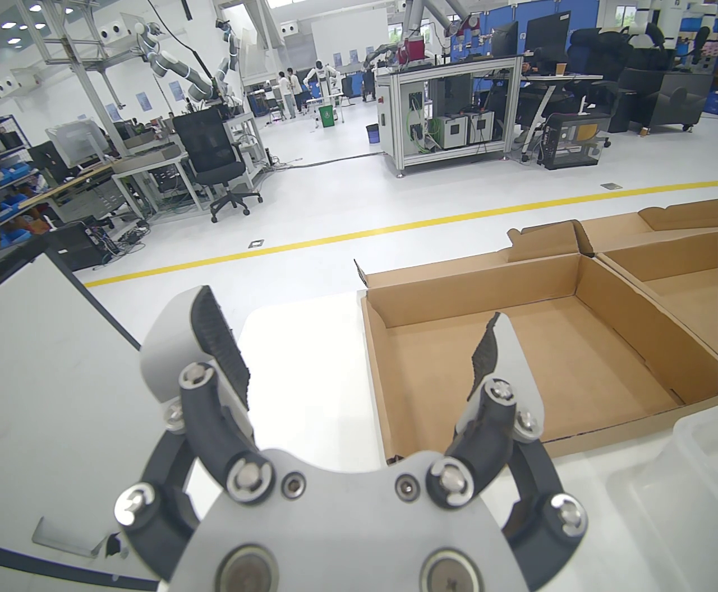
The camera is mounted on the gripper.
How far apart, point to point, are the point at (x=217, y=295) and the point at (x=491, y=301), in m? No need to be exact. Straight line: 1.8 metres.
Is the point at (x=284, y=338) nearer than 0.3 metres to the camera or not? no
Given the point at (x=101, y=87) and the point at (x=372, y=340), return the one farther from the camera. I'd go with the point at (x=101, y=87).
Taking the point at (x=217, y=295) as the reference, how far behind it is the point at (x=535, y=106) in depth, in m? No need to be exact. 0.7 metres more distance.
